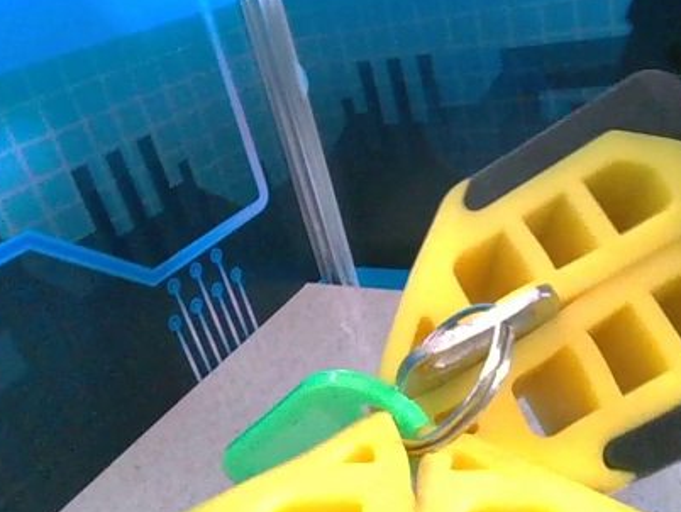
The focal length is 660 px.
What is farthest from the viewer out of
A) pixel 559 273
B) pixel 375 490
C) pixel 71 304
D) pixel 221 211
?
pixel 221 211

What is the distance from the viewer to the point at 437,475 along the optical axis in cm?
7.5

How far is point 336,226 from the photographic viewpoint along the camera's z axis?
984mm

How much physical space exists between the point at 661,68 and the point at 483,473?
0.088 metres

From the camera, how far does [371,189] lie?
0.933 m

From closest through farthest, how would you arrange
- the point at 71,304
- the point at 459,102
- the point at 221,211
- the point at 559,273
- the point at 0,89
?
1. the point at 559,273
2. the point at 0,89
3. the point at 71,304
4. the point at 459,102
5. the point at 221,211

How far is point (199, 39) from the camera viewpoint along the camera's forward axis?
0.802 m

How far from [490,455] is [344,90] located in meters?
0.829

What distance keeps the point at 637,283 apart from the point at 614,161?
19 millimetres

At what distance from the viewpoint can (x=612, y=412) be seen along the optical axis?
8.6cm

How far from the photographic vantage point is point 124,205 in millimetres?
739

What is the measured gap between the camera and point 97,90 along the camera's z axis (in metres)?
0.704

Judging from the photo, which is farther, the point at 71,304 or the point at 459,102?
the point at 459,102

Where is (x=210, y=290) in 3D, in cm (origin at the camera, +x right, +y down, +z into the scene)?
(-15.9, 4.2, 84.4)

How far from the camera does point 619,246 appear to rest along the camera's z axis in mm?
91

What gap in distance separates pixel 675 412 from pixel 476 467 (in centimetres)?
2.8

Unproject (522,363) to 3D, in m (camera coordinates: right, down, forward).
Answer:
(0.026, 0.015, 0.093)

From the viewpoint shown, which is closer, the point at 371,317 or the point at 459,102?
the point at 459,102

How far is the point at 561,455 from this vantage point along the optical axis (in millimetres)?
87

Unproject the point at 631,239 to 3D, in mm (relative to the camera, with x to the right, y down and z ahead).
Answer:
(41, -2, 90)

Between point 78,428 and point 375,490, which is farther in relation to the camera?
point 78,428

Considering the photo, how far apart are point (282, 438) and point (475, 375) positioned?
0.109 ft

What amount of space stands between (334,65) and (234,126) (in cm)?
15.2
